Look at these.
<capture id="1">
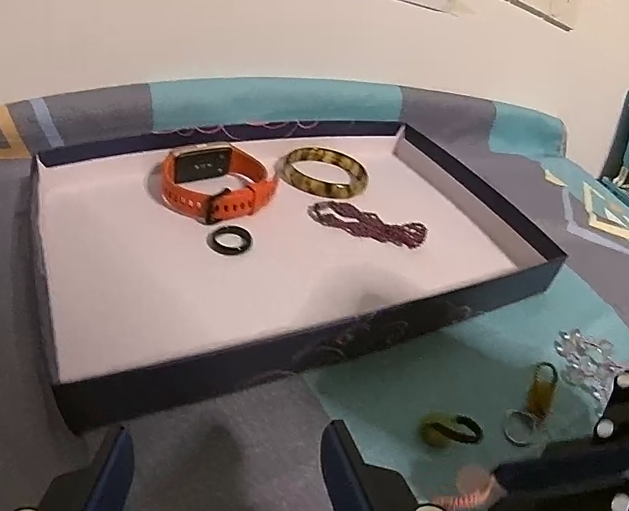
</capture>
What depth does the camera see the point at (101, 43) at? Depth: 28.8 cm.
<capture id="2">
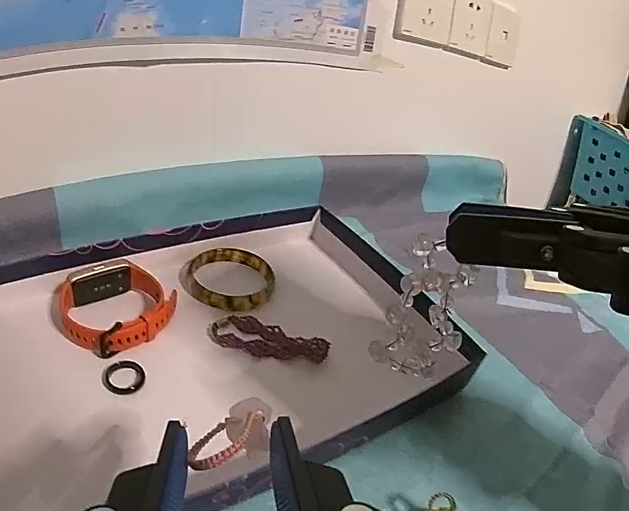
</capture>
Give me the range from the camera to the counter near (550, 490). Maybe 21.7 cm.
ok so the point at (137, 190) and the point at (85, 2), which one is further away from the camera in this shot I'd go with the point at (137, 190).
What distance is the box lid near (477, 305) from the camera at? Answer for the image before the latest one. Depth: 22.8 cm.
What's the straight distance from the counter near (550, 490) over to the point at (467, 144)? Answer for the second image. Around 49.1 cm, point to point.
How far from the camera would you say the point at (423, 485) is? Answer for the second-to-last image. 15.4 cm from the camera.
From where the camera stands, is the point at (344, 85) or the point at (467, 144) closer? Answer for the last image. The point at (344, 85) is the nearer one.
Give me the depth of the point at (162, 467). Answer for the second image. 8.6 cm from the camera.
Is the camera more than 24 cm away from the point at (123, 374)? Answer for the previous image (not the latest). Nope
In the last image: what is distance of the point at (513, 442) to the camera Around 24.5 cm.
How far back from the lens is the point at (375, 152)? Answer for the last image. It's about 50.4 cm away.
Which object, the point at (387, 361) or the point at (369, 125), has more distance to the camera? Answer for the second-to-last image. The point at (369, 125) lies farther out.
